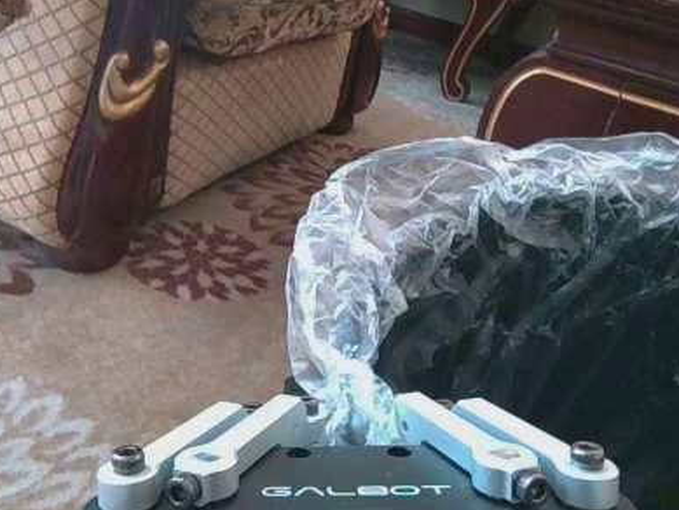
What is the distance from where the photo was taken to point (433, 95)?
82.37 inches

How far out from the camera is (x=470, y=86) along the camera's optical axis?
2.10m

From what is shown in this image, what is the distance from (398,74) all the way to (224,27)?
140.6 centimetres

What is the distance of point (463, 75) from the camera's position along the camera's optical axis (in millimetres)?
2067

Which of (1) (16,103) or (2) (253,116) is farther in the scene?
(2) (253,116)

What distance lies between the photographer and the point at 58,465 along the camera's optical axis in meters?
0.65

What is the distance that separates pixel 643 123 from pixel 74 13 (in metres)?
0.61

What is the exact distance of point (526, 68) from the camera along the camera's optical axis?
70.9 centimetres

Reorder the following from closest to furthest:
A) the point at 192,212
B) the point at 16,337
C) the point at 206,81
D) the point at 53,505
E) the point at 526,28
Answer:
the point at 53,505 → the point at 16,337 → the point at 206,81 → the point at 192,212 → the point at 526,28

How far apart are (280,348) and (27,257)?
1.221ft

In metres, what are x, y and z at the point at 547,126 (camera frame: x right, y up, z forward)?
(0.213, 0.133, 0.717)

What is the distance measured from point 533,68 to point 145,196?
0.54m

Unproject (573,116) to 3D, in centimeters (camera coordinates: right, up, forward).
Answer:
(23.4, 14.0, 70.0)

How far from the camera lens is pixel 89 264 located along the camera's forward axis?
0.91 m

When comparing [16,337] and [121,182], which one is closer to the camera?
[16,337]

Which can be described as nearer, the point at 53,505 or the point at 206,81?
the point at 53,505

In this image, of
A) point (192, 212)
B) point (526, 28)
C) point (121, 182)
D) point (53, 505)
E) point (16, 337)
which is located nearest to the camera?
point (53, 505)

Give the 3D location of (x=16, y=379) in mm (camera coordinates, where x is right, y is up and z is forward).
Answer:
(-349, -135, 725)

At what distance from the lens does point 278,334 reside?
902mm

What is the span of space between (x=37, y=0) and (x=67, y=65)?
0.256 ft

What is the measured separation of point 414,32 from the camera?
9.260ft

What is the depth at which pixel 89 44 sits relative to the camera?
2.494ft

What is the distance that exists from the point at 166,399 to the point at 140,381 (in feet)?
0.13
